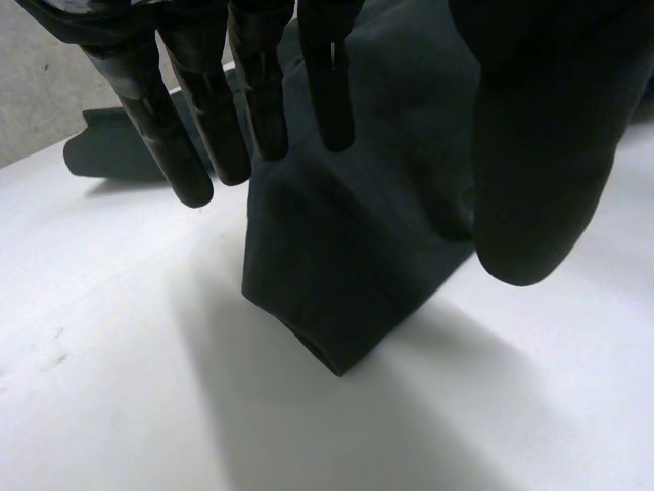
### Of the spot at (575, 281) and the spot at (459, 411), which is a longer way from the camera? Answer in a sentence.
The spot at (575, 281) lies farther out.

### Is the spot at (379, 393) in front of the spot at (53, 138), as seen from the camera?
yes

### The spot at (565, 408) or the spot at (84, 100), farther from camera? Tell me briefly.
the spot at (84, 100)

### distance camera the spot at (271, 458)
Answer in a sentence.
It's about 14.4 cm away.

### What is the Euclidean distance between the spot at (575, 281) and the spot at (459, 411)? Answer in a sentence.
I get 8.5 cm.

